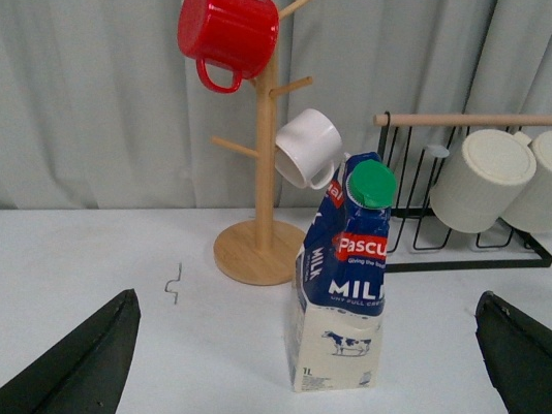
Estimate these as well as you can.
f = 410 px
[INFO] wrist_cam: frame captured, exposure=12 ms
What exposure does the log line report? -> 12 ms
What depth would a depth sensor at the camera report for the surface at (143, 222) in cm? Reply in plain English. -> Relative to the camera, the surface at (143, 222) sits at a depth of 58.4 centimeters.
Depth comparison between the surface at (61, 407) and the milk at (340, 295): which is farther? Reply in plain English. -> Comparing how far the surface at (61, 407) and the milk at (340, 295) are from the camera, the farther is the milk at (340, 295).
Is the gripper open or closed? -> The gripper is open.
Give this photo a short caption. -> Milk carton beside a mug tree
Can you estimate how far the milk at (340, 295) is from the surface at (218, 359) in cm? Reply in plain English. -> Measured point to point, the surface at (218, 359) and the milk at (340, 295) are 16.6 centimeters apart.
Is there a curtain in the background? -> Yes, there is.
